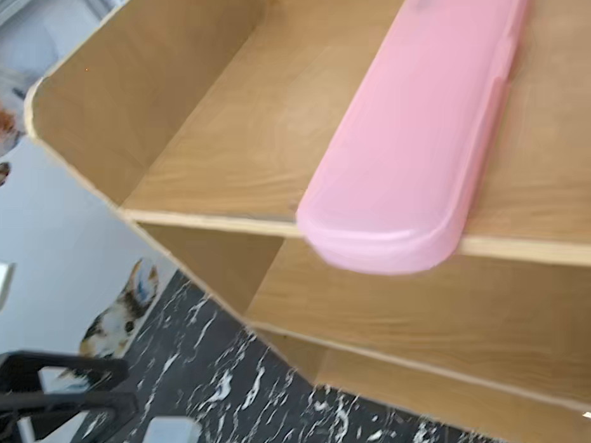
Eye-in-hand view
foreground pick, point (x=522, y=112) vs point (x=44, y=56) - point (x=522, y=112)
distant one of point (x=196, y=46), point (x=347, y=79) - point (x=196, y=46)
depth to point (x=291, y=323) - 39.1 cm
